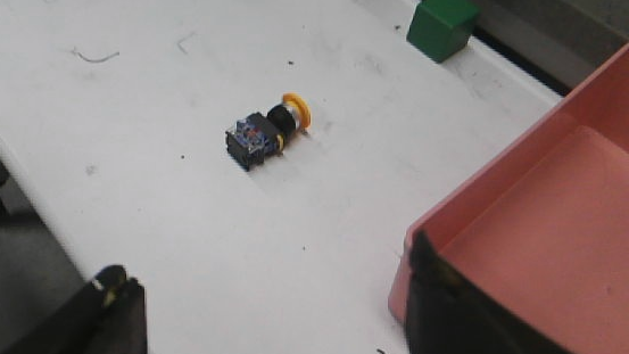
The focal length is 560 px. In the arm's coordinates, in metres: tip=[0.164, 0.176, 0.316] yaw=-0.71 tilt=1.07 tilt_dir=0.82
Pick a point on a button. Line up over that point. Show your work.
Button: pixel (265, 131)
Going straight down, the gripper lands: below the image
Gap right in the image ≈ 0.016 m
Gap up in the image ≈ 0.282 m
Image right, in the arm's axes = (cos(yaw), sin(yaw)) = (cos(-0.71), sin(-0.71)) = (0.758, -0.652)
Image up, in the arm's axes = (-sin(yaw), cos(yaw)) = (0.652, 0.758)
Move = gap right × image right + gap up × image up = 0.016 × (0.758, -0.652) + 0.282 × (0.652, 0.758) = (0.196, 0.203) m
Target = tip + move = (0.164, 0.176) + (0.196, 0.203) = (0.360, 0.379) m
Length of the move = √(0.196² + 0.203²) = 0.282 m
Already lined up (within 0.02 m)? 0.282 ≥ 0.02, so no
